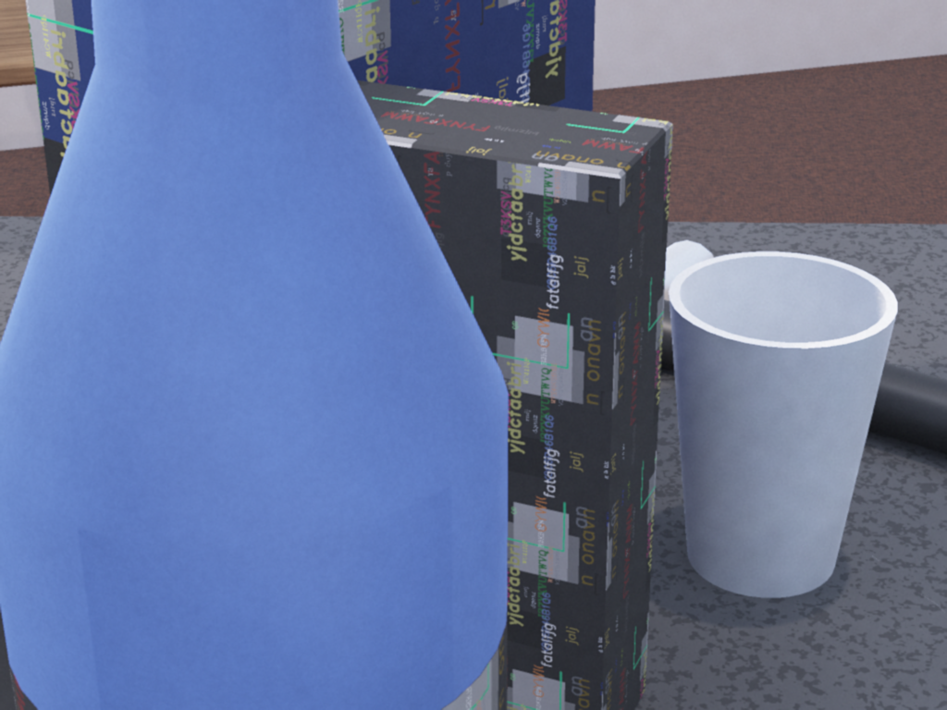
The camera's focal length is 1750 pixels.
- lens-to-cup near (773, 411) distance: 491 mm
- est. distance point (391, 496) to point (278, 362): 23 mm
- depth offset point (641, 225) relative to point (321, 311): 182 mm
